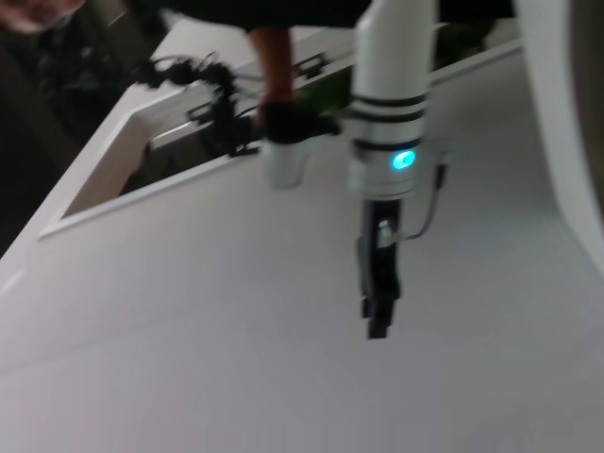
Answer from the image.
1. please estimate depth for the point at column 218, row 416
Options: 65.1 centimetres | 40.4 centimetres
65.1 centimetres
2. Compute the depth difference, the point at column 552, row 208 minus the point at column 478, row 375.
Options: 7.1 centimetres | 15.2 centimetres | 32.8 centimetres | 3.3 centimetres
15.2 centimetres
3. Roughly how far is the point at column 509, row 126 from the point at column 60, row 198 in the actual scene?
Options: 96.0 centimetres | 148.2 centimetres
96.0 centimetres
4. Work out how far the point at column 225, row 184 is from the camera's viewpoint.
Options: 55.6 centimetres | 215.5 centimetres | 109.4 centimetres | 28.2 centimetres
109.4 centimetres
5. What is the depth value of the point at column 60, row 198?
Options: 245.0 centimetres | 131.2 centimetres | 70.2 centimetres
131.2 centimetres
6. Measure how far the point at column 225, row 184 and the point at column 218, row 416 are from each other.
Options: 53.5 centimetres | 38.2 centimetres | 27.3 centimetres | 75.0 centimetres
53.5 centimetres
7. Of the point at column 509, row 126 and the point at column 289, row 296, which lies nearer to the camera?
Options: the point at column 289, row 296 | the point at column 509, row 126
the point at column 289, row 296
